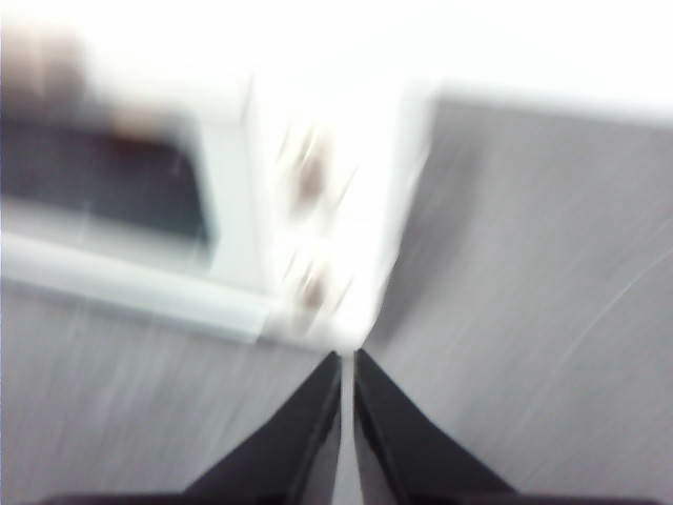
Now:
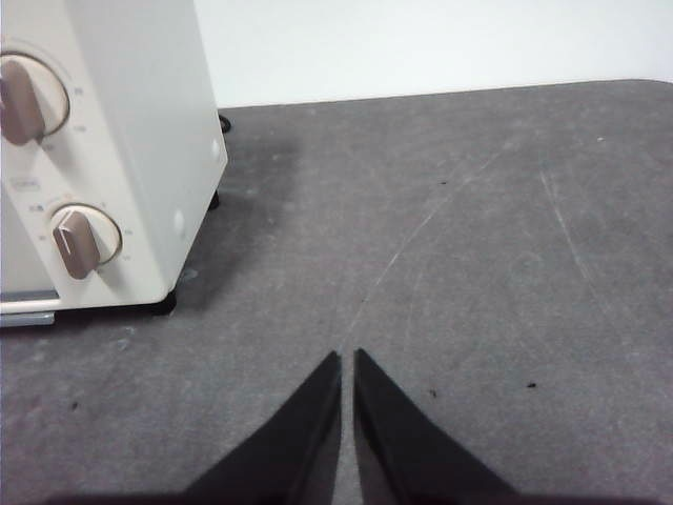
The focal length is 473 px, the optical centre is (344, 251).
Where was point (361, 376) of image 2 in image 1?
on the gripper
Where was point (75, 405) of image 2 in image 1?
hidden
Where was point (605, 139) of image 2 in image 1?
out of view
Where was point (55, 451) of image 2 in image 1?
hidden
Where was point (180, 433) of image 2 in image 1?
hidden
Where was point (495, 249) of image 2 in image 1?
out of view
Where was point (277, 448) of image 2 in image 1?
on the gripper
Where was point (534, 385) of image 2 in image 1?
out of view
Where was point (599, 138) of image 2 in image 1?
out of view
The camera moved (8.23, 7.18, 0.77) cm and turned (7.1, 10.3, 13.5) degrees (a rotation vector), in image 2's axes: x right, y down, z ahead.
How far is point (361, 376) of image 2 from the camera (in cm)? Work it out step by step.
In image 1: it moves with the camera, so can't triangulate
Estimated depth ≈ 10.3 cm
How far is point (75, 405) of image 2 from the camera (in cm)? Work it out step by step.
In image 1: hidden, so can't triangulate
Estimated depth ≈ 26.0 cm
